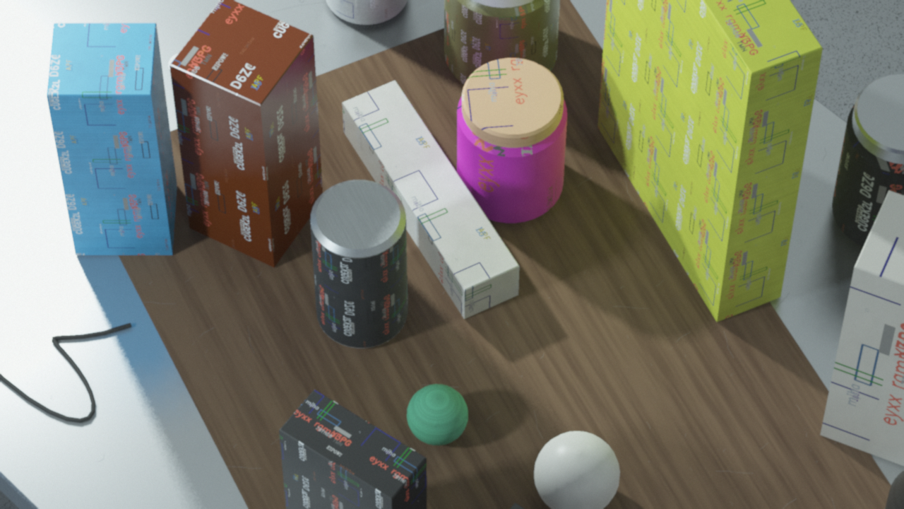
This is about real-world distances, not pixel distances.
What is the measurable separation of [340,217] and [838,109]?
1165 millimetres

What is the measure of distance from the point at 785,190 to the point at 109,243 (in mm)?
495

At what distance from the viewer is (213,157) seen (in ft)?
6.728

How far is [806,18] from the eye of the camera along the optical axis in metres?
3.126

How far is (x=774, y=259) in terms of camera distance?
81.26 inches

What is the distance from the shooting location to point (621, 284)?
211.9 cm

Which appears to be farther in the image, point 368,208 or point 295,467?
point 368,208

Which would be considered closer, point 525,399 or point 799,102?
point 799,102

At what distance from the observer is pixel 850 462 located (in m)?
2.033

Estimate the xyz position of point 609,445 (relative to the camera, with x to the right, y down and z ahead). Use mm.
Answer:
(111, 134, 2041)

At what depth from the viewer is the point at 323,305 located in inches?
81.08

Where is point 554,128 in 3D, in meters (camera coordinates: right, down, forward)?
(0.073, -0.090, 2.079)

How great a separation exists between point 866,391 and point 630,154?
282 millimetres

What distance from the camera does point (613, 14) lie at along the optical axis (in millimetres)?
2075

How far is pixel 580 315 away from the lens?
6.900ft

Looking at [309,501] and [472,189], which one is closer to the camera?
[309,501]

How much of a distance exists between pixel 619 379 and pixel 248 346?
0.877 ft
